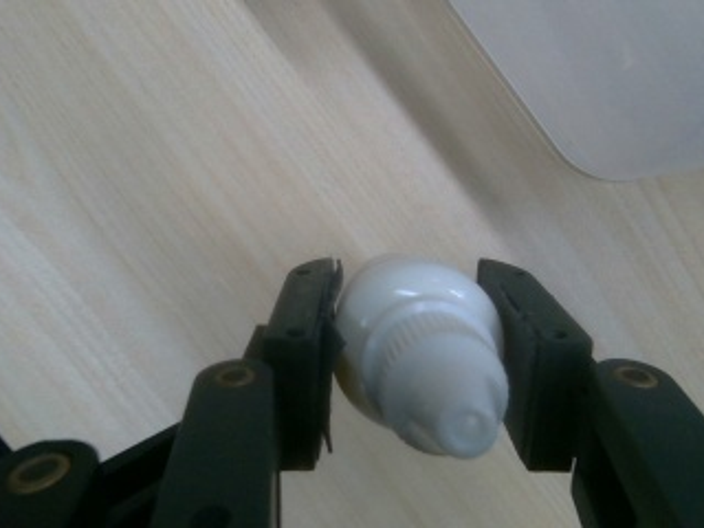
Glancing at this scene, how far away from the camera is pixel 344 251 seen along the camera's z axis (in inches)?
6.81

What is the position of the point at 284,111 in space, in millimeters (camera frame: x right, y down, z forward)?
(-24, -54, 169)

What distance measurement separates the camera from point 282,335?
77 millimetres

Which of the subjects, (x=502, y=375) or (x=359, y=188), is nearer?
(x=502, y=375)

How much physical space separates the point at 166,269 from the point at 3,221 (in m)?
0.059

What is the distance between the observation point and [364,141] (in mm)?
171

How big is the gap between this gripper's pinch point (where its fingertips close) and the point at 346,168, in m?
0.073

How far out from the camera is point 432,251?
174 millimetres

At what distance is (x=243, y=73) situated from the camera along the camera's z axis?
0.551 feet

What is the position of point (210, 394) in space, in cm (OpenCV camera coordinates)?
(-2.0, 1.8, 6.7)

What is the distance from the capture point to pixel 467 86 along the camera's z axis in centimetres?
17.0

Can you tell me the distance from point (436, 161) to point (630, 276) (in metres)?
0.085

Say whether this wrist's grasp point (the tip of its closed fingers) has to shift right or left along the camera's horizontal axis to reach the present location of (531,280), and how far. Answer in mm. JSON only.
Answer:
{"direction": "right", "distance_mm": 26}

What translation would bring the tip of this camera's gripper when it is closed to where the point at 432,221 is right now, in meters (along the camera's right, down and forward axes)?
(0.018, -0.022, 0.061)

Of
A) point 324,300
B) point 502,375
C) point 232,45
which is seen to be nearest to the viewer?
point 502,375

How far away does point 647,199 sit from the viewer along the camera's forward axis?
17.5 cm

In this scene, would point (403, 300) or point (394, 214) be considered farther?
point (394, 214)

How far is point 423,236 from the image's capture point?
0.173 m

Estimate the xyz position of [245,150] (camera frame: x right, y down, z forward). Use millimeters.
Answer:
(-38, -40, 170)

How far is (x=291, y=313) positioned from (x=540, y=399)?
0.144 ft

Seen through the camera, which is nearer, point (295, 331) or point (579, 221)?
point (295, 331)

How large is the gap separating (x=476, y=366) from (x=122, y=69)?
16.0 centimetres

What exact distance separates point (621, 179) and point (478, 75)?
6.3 centimetres

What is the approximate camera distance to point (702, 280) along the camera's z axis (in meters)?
0.177

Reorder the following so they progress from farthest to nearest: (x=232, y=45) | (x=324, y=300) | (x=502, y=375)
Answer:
1. (x=232, y=45)
2. (x=324, y=300)
3. (x=502, y=375)

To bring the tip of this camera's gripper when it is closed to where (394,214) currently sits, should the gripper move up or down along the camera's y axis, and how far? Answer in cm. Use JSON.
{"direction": "up", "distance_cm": 2.4}

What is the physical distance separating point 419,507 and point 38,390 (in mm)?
146
